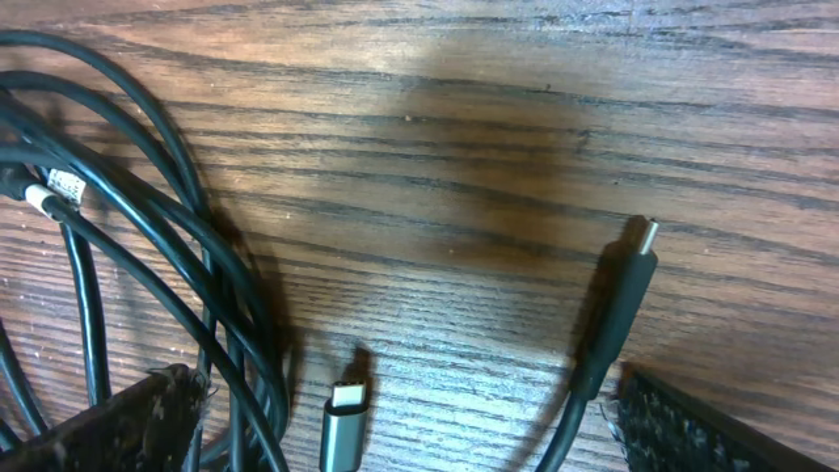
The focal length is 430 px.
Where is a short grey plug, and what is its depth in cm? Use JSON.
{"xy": [344, 430], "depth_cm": 11.1}
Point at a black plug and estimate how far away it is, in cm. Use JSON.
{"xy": [633, 283], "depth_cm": 9.0}
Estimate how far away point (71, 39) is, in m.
0.106
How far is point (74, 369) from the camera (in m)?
0.134
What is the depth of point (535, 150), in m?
0.090
